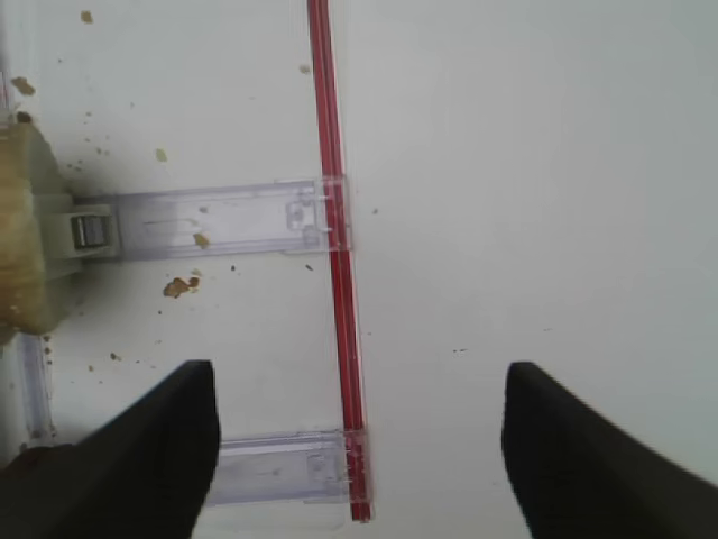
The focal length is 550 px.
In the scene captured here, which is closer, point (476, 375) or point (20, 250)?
point (20, 250)

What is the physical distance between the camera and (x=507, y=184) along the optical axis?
0.277 m

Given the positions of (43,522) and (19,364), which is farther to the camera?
(19,364)

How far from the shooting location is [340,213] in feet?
0.915

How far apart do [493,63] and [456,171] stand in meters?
0.055

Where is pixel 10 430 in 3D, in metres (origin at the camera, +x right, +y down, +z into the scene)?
(-0.185, 0.094, 0.291)

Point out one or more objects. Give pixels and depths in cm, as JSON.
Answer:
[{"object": "red strip", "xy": [334, 225], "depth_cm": 27.9}]

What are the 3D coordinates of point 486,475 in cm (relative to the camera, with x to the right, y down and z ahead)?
(6.6, 11.8, 29.2)

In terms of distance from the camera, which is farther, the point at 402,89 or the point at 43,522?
the point at 402,89

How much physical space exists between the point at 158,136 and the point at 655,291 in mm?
264

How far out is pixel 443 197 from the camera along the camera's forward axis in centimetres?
27.8

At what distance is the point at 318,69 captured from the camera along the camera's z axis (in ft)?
0.894

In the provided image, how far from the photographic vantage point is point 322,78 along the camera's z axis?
0.273 metres

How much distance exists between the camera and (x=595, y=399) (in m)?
0.288

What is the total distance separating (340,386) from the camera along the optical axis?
0.943 feet

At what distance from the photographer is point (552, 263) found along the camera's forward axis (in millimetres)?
281

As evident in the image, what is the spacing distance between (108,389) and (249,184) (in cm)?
13.0

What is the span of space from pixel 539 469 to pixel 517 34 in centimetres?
22.9
